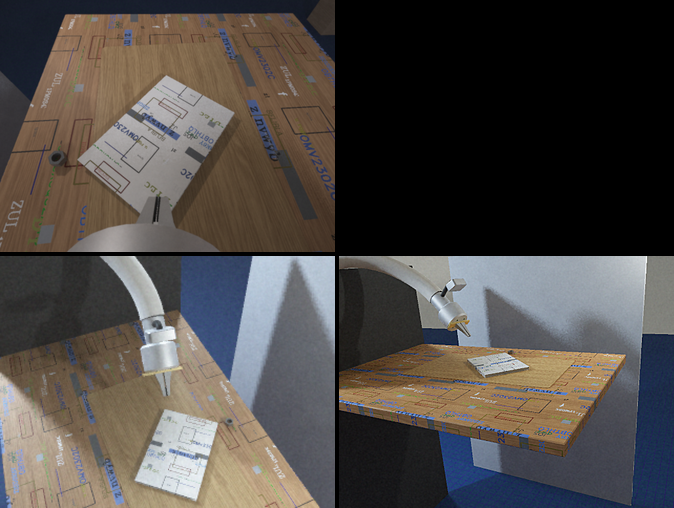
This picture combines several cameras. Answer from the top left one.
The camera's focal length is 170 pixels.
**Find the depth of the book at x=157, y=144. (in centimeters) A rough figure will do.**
26 centimeters.

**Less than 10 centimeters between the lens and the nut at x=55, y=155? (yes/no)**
No.

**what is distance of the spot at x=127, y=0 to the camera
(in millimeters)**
2143 millimeters.

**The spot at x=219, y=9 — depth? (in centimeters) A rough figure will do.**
212 centimeters.

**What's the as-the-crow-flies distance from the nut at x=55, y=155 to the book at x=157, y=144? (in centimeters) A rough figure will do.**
15 centimeters.

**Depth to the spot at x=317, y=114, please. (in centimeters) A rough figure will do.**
31 centimeters.

